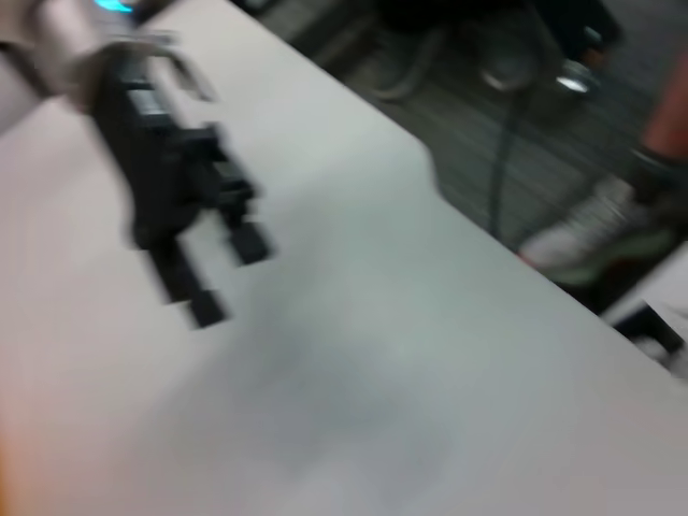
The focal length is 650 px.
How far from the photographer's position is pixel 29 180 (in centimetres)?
64.7

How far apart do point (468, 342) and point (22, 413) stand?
1.067ft

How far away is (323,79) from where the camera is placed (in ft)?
1.933

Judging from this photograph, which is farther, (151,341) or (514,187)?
(514,187)

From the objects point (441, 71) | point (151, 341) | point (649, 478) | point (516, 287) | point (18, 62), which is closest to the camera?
point (649, 478)

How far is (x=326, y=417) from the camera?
15.51 inches

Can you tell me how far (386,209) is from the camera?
0.473 m

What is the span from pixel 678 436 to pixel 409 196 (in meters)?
0.231

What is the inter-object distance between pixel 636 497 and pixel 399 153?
11.29 inches

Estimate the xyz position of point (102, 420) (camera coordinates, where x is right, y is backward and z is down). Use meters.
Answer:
(-0.160, -0.450, 0.109)

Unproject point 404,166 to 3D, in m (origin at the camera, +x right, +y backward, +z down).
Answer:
(0.051, -0.492, -0.071)

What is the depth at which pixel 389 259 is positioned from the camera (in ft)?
1.462

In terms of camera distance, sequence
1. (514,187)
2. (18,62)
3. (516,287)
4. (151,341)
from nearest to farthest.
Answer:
(516,287) < (151,341) < (18,62) < (514,187)

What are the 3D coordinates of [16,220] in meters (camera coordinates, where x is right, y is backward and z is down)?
(-0.298, -0.616, -0.037)

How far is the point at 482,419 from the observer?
36.1cm

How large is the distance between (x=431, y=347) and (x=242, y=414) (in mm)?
127

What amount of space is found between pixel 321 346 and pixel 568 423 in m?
0.155

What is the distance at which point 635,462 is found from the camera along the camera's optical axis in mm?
323

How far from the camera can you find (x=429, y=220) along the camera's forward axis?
0.453 metres

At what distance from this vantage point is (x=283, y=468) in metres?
0.386

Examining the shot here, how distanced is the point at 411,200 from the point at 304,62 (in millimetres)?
216

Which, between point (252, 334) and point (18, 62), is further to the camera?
point (18, 62)

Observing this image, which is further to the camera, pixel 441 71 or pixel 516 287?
pixel 441 71
